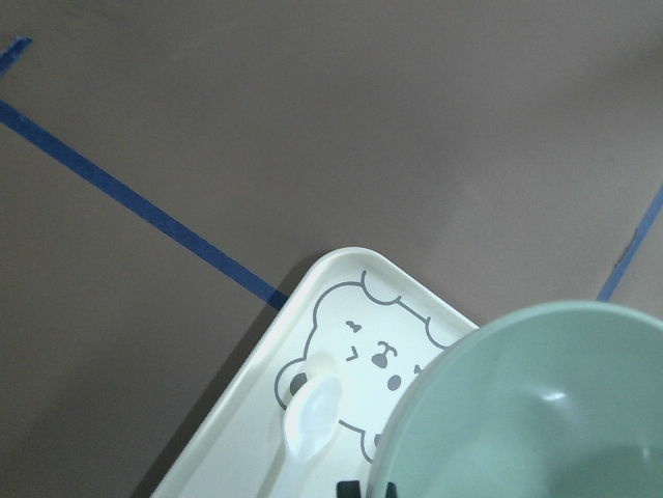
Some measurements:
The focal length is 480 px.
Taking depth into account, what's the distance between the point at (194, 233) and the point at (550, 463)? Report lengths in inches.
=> about 8.4 inches
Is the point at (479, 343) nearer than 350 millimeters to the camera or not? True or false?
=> true
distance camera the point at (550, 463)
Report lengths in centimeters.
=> about 19.6 centimeters
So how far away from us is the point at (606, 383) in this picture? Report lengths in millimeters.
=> about 192 millimeters
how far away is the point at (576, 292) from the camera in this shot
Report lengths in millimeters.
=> about 350 millimeters
